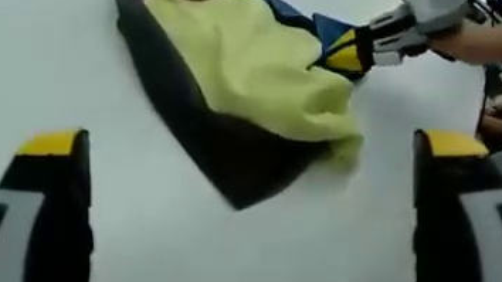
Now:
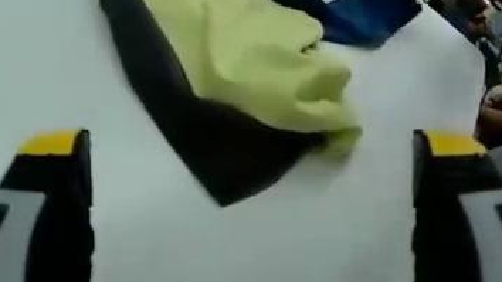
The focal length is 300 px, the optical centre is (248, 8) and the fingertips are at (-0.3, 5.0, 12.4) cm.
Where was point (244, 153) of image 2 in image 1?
[256, 162]
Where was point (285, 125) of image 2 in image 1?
[294, 135]
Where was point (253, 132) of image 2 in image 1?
[263, 141]
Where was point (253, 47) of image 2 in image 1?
[261, 65]
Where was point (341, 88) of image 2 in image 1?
[345, 100]
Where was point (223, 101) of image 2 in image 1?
[236, 114]
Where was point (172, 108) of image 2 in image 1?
[189, 122]
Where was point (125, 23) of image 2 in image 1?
[143, 45]
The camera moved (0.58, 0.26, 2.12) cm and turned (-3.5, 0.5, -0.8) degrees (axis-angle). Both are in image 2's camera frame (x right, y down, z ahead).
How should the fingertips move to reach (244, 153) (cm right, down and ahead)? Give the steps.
In image 1: (256, 162)
Lens distortion: too large to triangulate
Depth: about 20.4 cm
Right of the camera: about -0.3 cm
Down from the camera: about 10.7 cm
From the fingertips = (right, down, depth) - fingertips = (-0.3, 10.7, 20.4) - (-0.3, 5.0, 12.4) = (0.0, 5.7, 8.0) cm
Between the fingers? no
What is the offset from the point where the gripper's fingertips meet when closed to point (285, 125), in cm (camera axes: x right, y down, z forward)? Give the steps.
In image 1: (294, 135)
Lens distortion: too large to triangulate
Depth: about 19.9 cm
Right of the camera: about 2.6 cm
Down from the camera: about 8.2 cm
From the fingertips = (right, down, depth) - fingertips = (2.6, 8.2, 19.9) - (-0.3, 5.0, 12.4) = (2.9, 3.2, 7.5) cm
Between the fingers? no
